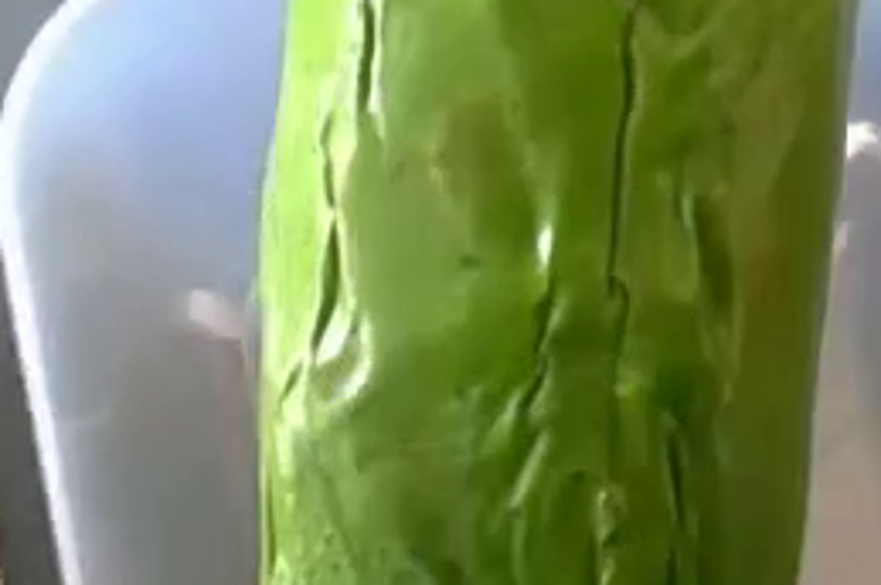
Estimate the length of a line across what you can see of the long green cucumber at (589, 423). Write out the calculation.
Actual size: about 3.5 cm
Opposite edges: (264, 390), (809, 446)
Apparent size = sqrt((809 - 264)^2 + (446 - 390)^2) = 548 px
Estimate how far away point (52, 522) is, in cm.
18.8
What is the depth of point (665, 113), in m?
0.063
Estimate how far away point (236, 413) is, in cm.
18.3
